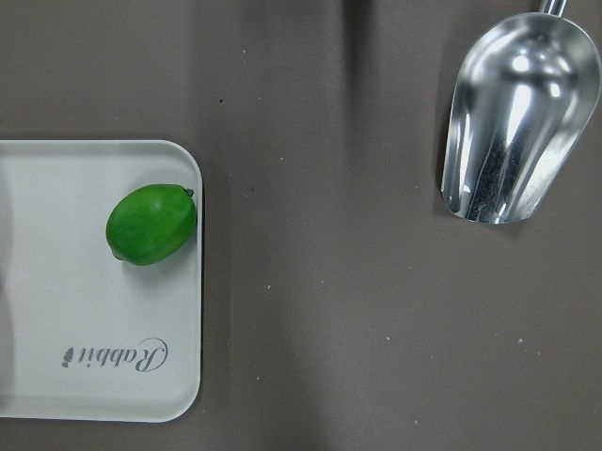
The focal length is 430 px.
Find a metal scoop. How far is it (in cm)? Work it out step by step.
Position in the image: (513, 113)
Endpoints: (458, 76), (573, 145)
Size in the image = sqrt((573 - 458)^2 + (145 - 76)^2) = 134 px
Real size ≈ 9.7 cm
Depth = focal length * real size / size in the image = 430 * 9.7 / 134 = 31.1 cm
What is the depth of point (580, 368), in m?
0.342
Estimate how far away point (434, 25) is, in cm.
34.5
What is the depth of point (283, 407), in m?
0.352
